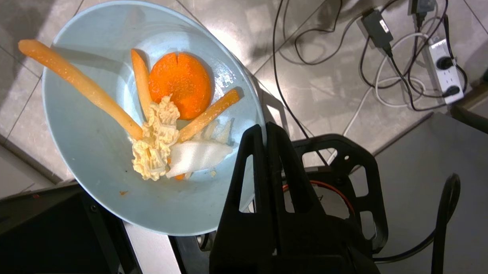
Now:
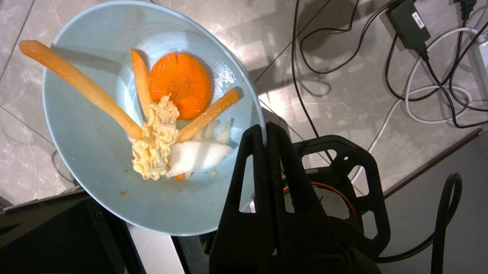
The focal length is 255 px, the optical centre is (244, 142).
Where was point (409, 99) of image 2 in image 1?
[378, 87]
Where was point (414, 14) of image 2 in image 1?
[381, 21]
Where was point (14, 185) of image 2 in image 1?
[51, 152]
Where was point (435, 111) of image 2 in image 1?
[398, 97]
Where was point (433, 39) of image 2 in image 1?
[396, 41]
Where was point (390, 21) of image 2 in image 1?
[364, 26]
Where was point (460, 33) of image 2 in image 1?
[416, 36]
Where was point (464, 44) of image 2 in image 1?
[419, 45]
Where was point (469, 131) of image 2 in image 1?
[424, 113]
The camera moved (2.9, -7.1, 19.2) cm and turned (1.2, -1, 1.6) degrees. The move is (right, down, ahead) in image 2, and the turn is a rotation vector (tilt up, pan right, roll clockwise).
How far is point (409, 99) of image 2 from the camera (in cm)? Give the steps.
Match in image 1: (378, 87)
Lens distortion: small
With the camera's turn undone = (378, 87) rotated by (-1.2, 1, -1.6) degrees = (382, 88)
Parallax in x = 382 - 409 = -27 px
Pixels from centre = 382 - 244 = 138 px
Depth = (focal length * move right - pixels from centre * move ahead) / parallax = (255 * 2.9 - 138 * 19.2) / (-27) = (739.5 - 2649.6) / (-27) = -1910.1 / (-27) = 70.7 cm
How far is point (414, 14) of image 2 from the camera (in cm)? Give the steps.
Match in image 1: (381, 21)
Lens distortion: small
With the camera's turn undone = (381, 21) rotated by (-1.2, 1, -1.6) degrees = (382, 23)
Parallax in x = 382 - 414 = -32 px
Pixels from centre = 382 - 244 = 138 px
Depth = (focal length * move right - pixels from centre * move ahead) / parallax = (255 * 2.9 - 138 * 19.2) / (-32) = (739.5 - 2649.6) / (-32) = -1910.1 / (-32) = 59.7 cm
